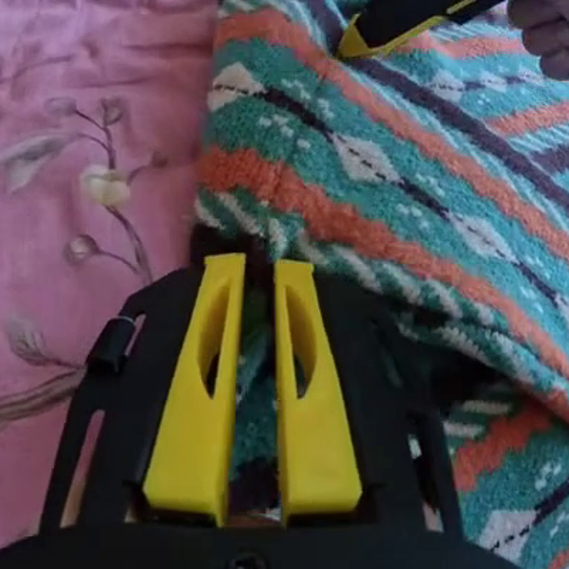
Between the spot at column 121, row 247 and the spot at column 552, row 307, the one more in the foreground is the spot at column 121, row 247.
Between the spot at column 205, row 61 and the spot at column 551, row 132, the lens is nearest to the spot at column 205, row 61.
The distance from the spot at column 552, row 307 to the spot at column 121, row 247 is 28.2 cm.
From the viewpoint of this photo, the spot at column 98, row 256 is 20.3 cm away.
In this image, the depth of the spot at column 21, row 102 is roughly 23.5 cm.
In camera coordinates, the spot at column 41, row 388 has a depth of 17.4 cm.
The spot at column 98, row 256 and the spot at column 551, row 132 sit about 42.1 cm from each other.
